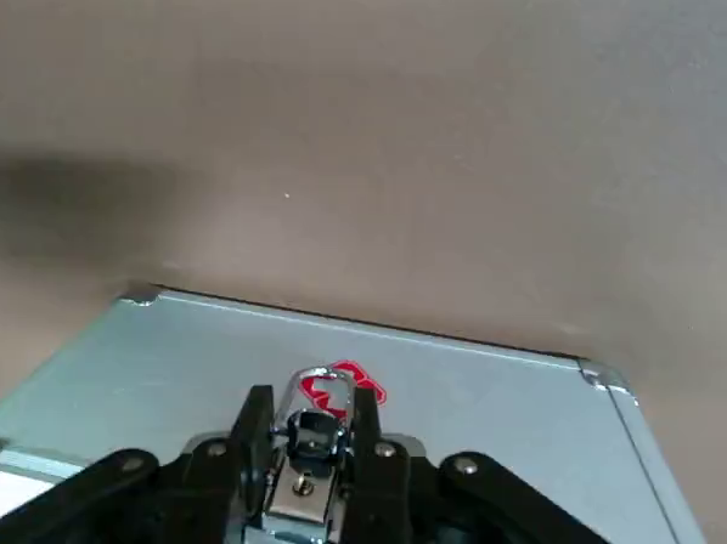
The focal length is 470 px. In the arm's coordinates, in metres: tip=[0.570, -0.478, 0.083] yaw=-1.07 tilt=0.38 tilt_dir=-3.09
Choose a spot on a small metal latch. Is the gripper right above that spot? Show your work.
Small metal latch: pixel (306, 441)
Going straight down, the gripper lands at: (315, 412)
Offset right in the image ≈ 0.001 m
Offset up in the image ≈ 0.003 m
Image right, in the arm's axes = (cos(yaw), sin(yaw)) = (cos(-1.07), sin(-1.07)) = (0.480, -0.877)
Image up, in the arm's axes = (-sin(yaw), cos(yaw)) = (0.877, 0.480)
Move = offset right · image right + offset up · image up = 0.001 · (0.480, -0.877) + 0.003 · (0.877, 0.480) = (0.003, 0.001) m
New position = tip + move = (0.570, -0.478) + (0.003, 0.001) = (0.573, -0.477) m
Distance to move = √(0.003² + 0.001²) = 0.003 m
Lined up (within 0.02 m)? 0.003 < 0.02, so yes
